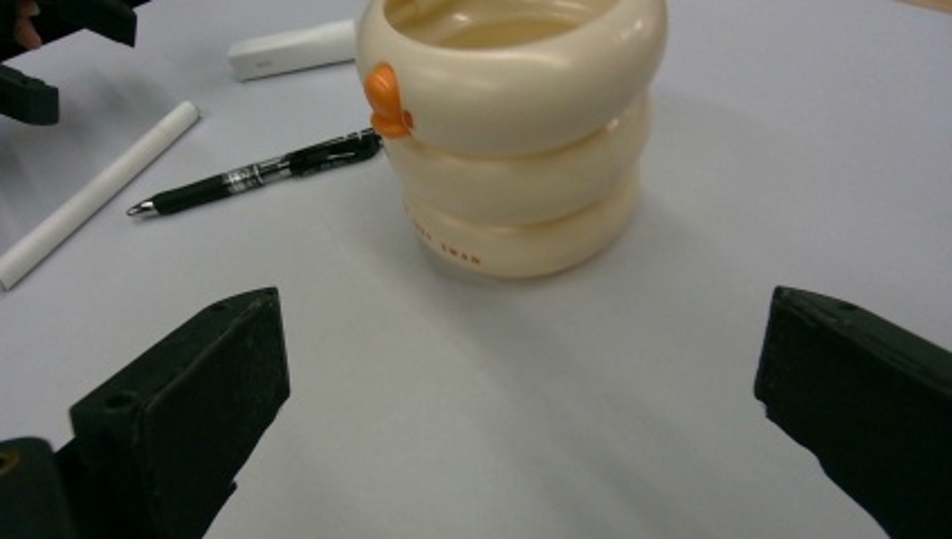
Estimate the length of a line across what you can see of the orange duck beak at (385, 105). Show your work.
Physical size ≈ 2.0 cm
Edges: (372, 70), (398, 137)
Size in the image = √((398 − 372)² + (137 − 70)²) = 72 px
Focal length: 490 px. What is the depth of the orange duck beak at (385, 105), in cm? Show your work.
Depth = focal length × physical size / size in the image = 490 × 2.0 / 72 = 13.6 cm
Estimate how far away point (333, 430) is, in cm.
17.7
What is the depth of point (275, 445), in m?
0.176
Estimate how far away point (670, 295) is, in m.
0.193
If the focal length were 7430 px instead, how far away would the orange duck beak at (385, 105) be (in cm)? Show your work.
Depth = focal length × physical size / size in the image = 7430 × 2.0 / 72 = 206.4 cm
